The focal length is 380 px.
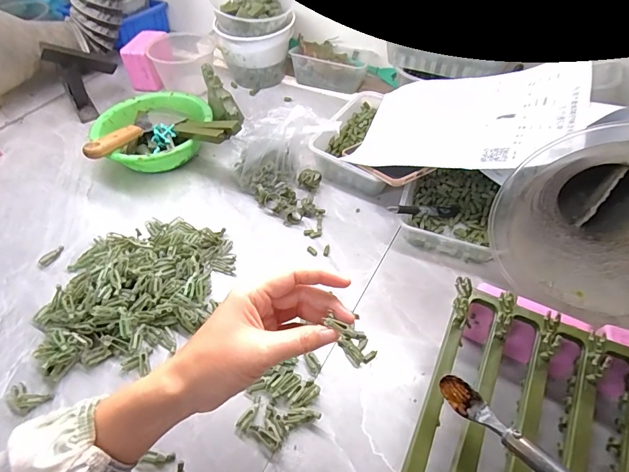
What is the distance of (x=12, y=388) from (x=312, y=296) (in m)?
0.360

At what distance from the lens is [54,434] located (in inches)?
9.41

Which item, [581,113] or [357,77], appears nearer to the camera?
[581,113]

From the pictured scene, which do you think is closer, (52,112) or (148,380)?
(148,380)

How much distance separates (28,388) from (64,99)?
67.5 centimetres

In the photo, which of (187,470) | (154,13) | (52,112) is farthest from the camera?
(154,13)

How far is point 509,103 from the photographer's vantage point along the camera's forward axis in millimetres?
562

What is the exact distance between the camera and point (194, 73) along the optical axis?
2.717 feet

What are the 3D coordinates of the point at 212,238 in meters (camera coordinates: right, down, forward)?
(-0.146, 0.003, 0.536)

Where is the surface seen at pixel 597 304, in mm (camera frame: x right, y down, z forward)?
(318, 78, 455)

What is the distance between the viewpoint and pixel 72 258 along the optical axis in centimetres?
53.0

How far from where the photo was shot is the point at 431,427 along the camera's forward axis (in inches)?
13.05

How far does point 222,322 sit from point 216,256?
10.09 inches

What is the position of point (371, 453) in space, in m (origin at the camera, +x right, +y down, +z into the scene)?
(0.054, 0.211, 0.376)

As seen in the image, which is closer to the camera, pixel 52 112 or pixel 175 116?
pixel 175 116

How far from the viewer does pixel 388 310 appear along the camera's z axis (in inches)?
18.98

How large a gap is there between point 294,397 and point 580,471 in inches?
9.76

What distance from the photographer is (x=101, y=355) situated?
0.431m

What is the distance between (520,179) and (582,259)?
0.508 feet

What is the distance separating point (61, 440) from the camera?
9.29 inches

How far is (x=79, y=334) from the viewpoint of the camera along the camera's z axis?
430 millimetres

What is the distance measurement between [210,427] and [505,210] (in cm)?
40.3

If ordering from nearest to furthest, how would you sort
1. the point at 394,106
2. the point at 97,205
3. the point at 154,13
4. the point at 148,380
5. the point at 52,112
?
1. the point at 148,380
2. the point at 97,205
3. the point at 394,106
4. the point at 52,112
5. the point at 154,13
